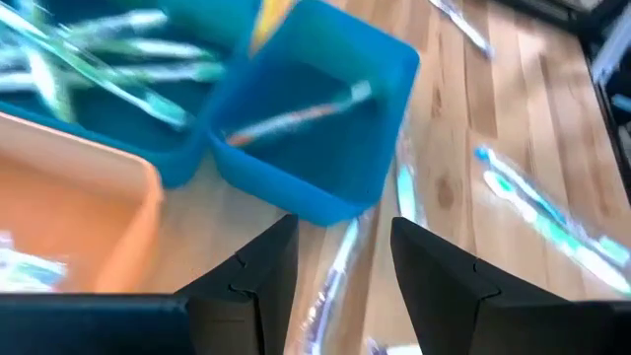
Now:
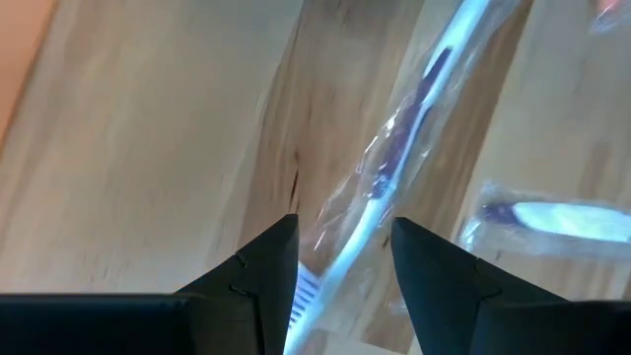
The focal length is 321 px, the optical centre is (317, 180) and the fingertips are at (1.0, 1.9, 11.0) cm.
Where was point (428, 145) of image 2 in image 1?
[333, 321]
